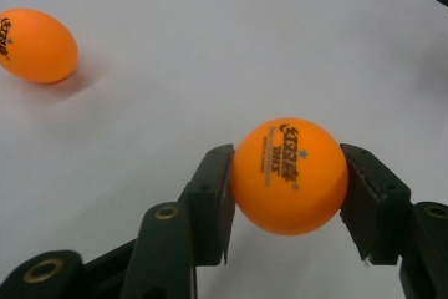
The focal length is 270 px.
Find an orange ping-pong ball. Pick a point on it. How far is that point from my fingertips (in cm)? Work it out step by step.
Where the fingertips would meet: at (283, 167), depth ≈ 11.4 cm
Orange ping-pong ball: at (290, 168), depth ≈ 6.8 cm
Forward = object depth - fingertip depth = 6.8 - 11.4 = -4.6 cm
Right of the fingertips ≈ -0.2 cm
Down from the fingertips ≈ -0.3 cm
Straight-line distance = sqrt(forward^2 + right^2 + down^2) = sqrt((-4.6)^2 + (-0.2)^2 + (-0.3)^2) = 4.6 cm
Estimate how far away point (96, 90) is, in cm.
17.6
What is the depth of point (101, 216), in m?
0.14
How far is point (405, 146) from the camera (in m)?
0.22
